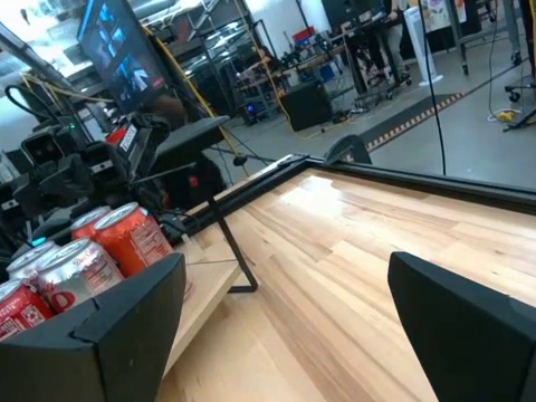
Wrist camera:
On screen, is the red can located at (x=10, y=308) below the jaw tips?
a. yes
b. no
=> a. yes
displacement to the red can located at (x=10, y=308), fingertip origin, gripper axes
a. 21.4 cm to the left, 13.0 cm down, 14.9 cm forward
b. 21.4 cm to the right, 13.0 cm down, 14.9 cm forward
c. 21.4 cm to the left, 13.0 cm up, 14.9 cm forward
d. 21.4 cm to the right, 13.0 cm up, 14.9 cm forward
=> a. 21.4 cm to the left, 13.0 cm down, 14.9 cm forward
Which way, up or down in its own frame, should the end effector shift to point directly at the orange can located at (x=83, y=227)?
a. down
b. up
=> a. down
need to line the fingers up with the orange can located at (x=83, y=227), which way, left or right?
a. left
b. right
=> a. left
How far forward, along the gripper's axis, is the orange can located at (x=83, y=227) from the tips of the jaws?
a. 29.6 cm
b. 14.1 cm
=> a. 29.6 cm
